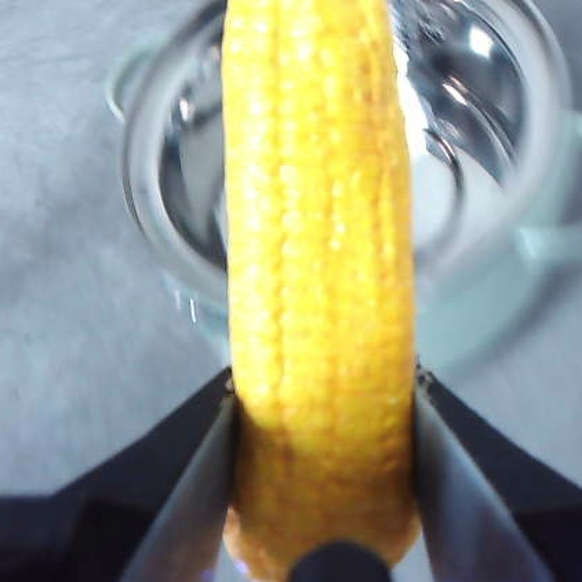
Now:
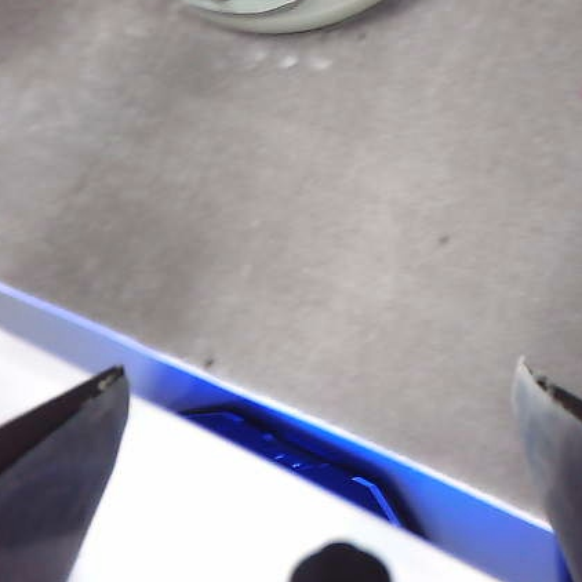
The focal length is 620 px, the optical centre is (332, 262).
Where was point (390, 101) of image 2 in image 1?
hidden
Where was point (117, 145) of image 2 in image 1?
hidden
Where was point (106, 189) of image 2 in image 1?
hidden
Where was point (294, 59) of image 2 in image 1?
hidden
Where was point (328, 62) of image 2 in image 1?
hidden
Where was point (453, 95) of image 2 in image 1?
hidden
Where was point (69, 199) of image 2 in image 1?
hidden
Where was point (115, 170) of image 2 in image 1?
hidden
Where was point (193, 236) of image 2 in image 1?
out of view
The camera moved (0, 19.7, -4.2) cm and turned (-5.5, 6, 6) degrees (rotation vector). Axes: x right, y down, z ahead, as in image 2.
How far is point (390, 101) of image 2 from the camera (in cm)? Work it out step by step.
Match in image 1: hidden, so can't triangulate
Depth: about 42.1 cm
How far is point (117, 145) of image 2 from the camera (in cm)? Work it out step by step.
Match in image 1: hidden, so can't triangulate
Depth: about 44.8 cm
